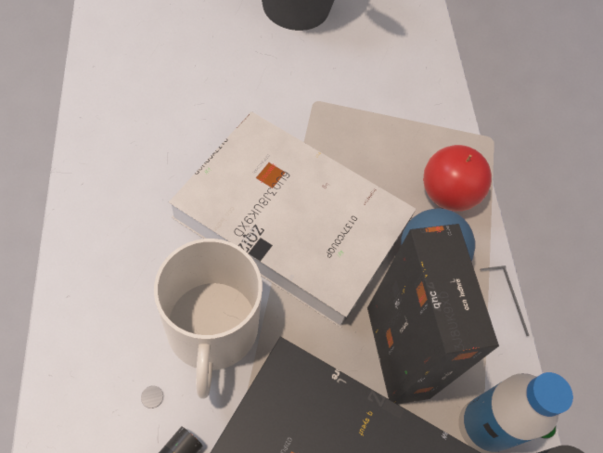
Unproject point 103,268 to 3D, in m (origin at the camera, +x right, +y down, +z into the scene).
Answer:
(-0.200, 0.043, 0.618)

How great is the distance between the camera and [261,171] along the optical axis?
2.124 feet

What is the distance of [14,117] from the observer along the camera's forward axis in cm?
168.8

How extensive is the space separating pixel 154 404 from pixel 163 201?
21.3 centimetres

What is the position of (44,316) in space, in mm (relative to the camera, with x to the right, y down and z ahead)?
(-248, 86, 591)

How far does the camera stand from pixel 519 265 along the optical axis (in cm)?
162.5

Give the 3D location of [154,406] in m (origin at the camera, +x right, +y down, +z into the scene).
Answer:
(-0.134, 0.163, 0.560)

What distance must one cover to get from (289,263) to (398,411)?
174mm

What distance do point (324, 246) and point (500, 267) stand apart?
0.20m

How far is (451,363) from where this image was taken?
45.5cm

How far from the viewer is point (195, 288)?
0.61 metres

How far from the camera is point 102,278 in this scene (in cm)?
61.3

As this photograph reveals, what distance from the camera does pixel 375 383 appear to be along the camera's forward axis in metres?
0.59

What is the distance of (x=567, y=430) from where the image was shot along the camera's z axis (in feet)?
4.71

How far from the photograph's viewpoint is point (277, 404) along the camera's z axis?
1.665ft

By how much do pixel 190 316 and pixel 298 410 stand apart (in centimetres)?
15.5
